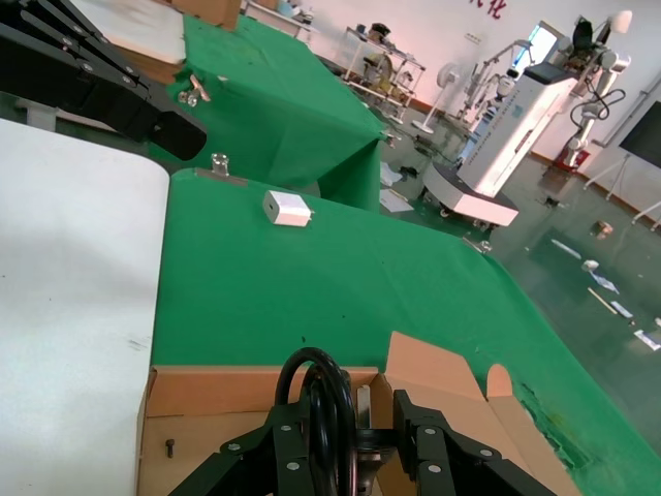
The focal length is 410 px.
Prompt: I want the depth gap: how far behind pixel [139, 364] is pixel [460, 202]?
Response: 262.5 cm

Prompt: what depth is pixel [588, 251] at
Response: 408.1 cm

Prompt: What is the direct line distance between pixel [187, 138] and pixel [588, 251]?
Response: 469.5 cm

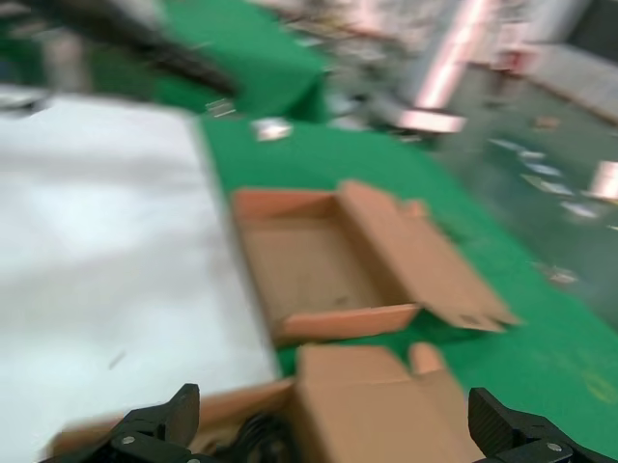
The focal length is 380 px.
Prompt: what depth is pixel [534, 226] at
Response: 279.7 cm

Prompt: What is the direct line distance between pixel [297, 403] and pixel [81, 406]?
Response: 18.4 cm

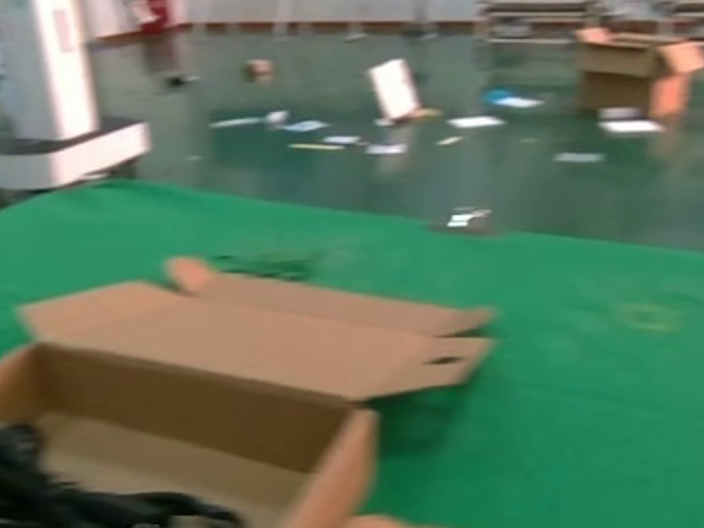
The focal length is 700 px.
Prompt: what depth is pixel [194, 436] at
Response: 44.4 cm

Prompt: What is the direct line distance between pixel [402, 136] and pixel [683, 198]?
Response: 159.3 cm

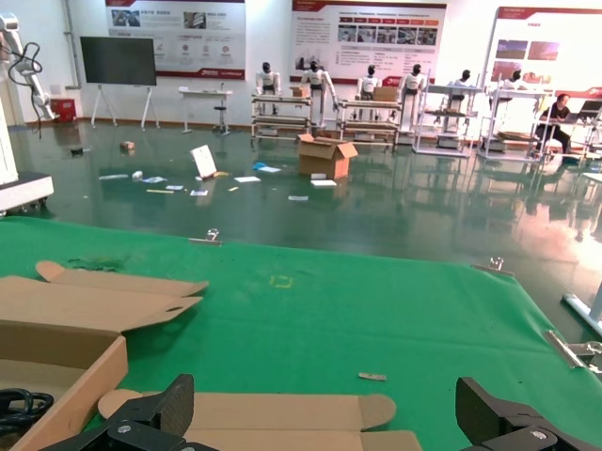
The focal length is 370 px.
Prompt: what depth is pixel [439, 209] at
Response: 354.5 cm

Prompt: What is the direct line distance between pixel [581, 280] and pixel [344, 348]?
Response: 264.5 cm

